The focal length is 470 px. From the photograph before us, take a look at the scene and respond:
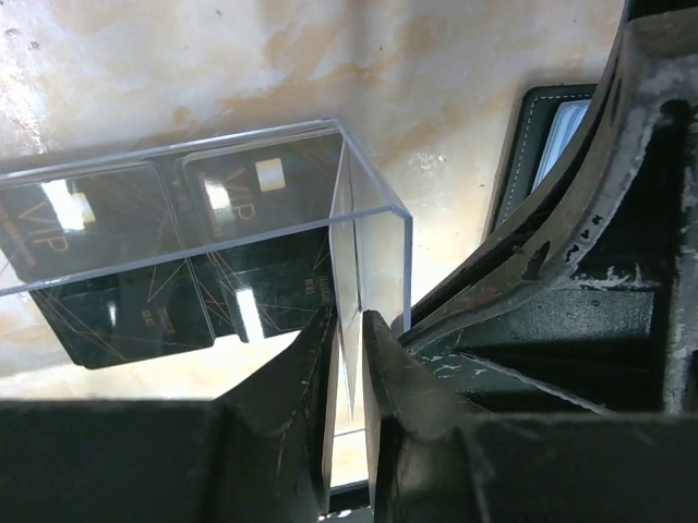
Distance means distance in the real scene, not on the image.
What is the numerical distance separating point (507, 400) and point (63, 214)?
0.511 feet

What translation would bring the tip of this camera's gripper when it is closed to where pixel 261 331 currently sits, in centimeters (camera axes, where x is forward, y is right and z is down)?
(5.7, -3.8, 1.1)

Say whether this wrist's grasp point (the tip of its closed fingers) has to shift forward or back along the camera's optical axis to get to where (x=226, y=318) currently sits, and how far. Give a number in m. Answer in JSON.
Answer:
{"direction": "forward", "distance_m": 0.050}

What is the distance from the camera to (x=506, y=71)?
0.541 ft

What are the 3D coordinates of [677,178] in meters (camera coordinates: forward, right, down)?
(0.065, 0.046, -0.012)

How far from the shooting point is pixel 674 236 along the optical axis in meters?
0.07

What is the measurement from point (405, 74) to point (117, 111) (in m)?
0.09

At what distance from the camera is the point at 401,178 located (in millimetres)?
183

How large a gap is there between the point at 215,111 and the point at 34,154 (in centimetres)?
5.8

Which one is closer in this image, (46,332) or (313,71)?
(313,71)

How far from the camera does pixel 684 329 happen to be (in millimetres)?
78

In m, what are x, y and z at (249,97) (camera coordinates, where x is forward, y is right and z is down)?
(0.151, -0.032, -0.053)

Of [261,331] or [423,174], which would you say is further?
[261,331]

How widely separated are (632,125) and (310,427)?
2.39 inches

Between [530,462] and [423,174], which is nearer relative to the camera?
[530,462]

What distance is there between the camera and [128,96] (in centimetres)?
14.3

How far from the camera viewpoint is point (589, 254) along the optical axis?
82mm

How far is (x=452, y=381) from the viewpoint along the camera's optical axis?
14.0 cm

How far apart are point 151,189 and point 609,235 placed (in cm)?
14.0

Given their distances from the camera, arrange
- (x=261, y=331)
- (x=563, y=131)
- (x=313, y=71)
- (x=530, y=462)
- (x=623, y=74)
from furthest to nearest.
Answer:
(x=261, y=331) > (x=563, y=131) > (x=313, y=71) > (x=623, y=74) > (x=530, y=462)

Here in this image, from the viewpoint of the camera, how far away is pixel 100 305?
0.606ft

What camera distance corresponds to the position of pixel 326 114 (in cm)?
16.1

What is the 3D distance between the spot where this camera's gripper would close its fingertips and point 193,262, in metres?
0.07

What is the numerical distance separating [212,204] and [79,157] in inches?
1.73

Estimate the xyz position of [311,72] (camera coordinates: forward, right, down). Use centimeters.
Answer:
(15.1, -1.2, -6.1)

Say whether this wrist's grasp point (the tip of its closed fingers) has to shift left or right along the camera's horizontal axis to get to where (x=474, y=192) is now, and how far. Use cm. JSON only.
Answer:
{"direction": "right", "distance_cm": 5.3}

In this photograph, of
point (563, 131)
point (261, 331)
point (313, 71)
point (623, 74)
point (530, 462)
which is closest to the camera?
point (530, 462)
